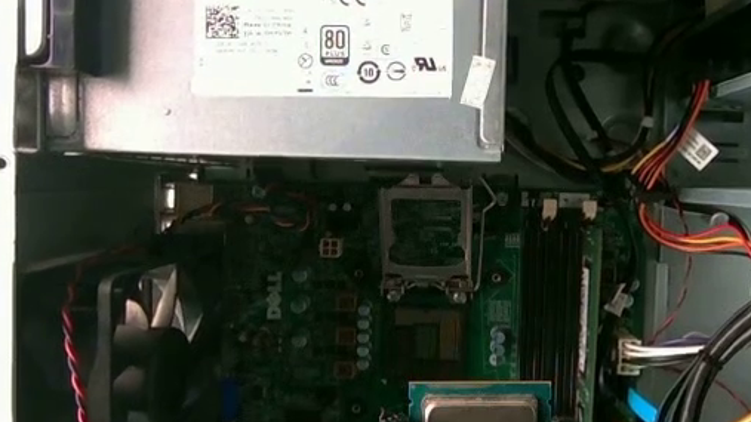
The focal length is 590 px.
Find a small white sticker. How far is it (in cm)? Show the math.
Position in the image: (483, 65)
Edge pixels: (471, 105), (485, 57)
Span in the image = √((485 − 471)² + (105 − 57)²) = 50 px
Actual span ≈ 1.5 cm
Depth = focal length × actual span ÷ span in the image = 590 × 1.5 ÷ 50 = 17.7 cm
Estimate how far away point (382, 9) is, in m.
0.176
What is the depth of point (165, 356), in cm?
21.9
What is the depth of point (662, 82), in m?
0.320
